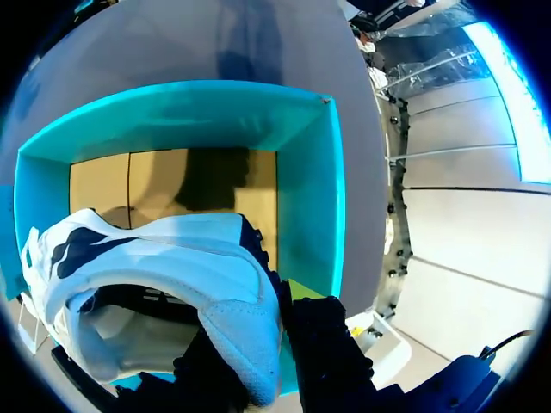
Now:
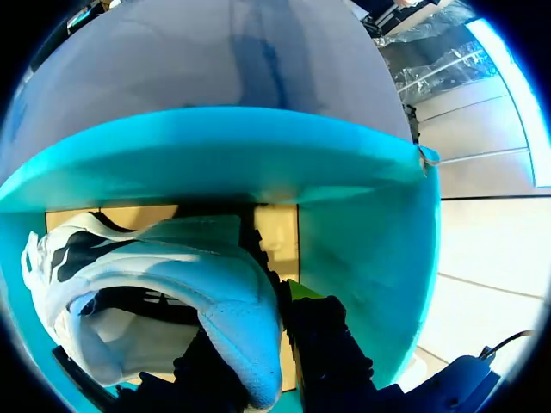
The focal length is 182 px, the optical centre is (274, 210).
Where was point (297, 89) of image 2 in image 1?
[281, 77]
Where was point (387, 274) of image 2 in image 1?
[318, 162]
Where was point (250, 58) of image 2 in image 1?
[248, 54]
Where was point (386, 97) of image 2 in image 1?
[357, 84]
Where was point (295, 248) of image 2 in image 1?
[274, 182]
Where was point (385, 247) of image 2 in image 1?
[315, 149]
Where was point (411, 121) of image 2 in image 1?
[402, 114]
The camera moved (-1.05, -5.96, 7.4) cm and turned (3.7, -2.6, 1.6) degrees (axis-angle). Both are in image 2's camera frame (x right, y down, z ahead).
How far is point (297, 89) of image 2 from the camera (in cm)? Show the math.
Match in image 1: (281, 77)
Lens distortion: too large to triangulate
Depth ≈ 18.4 cm
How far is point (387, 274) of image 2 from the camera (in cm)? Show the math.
Match in image 1: (318, 162)
Lens distortion: too large to triangulate
Depth ≈ 6.8 cm
